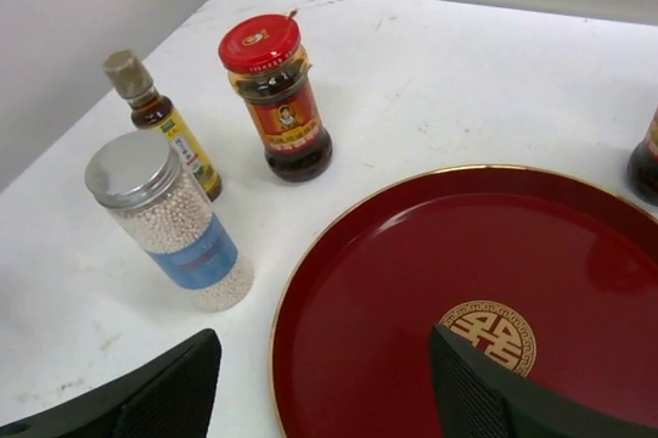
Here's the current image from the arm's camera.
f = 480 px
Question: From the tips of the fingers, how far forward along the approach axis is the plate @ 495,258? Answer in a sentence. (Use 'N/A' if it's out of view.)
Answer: Only counting the approach direction, the plate @ 495,258 is forward of the fingertip plane by 16.9 cm.

